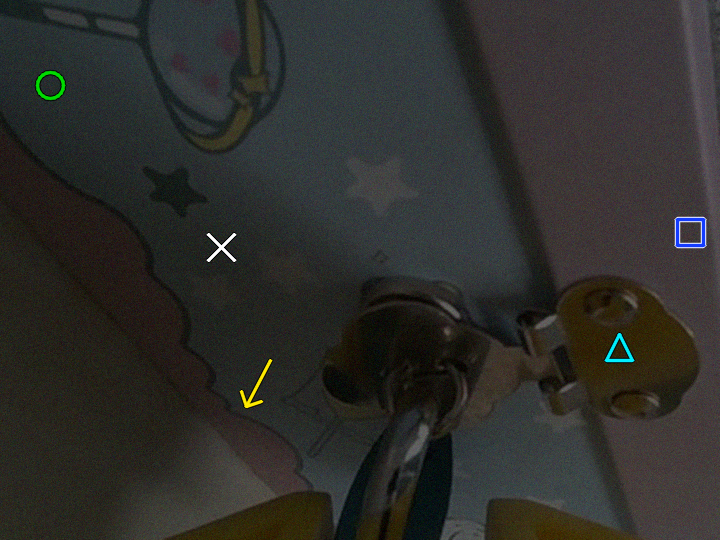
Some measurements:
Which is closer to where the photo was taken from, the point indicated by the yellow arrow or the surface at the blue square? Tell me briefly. The surface at the blue square is closer.
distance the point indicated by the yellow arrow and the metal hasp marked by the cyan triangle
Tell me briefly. Approximately 57 millimeters.
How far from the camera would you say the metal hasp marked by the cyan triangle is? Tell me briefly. It's roughly 71 millimeters from the lens.
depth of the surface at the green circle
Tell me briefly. Looks like 72 millimeters.
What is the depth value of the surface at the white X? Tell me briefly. 82 millimeters, roughly.
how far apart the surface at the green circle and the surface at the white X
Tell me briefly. They're about 23 millimeters apart.
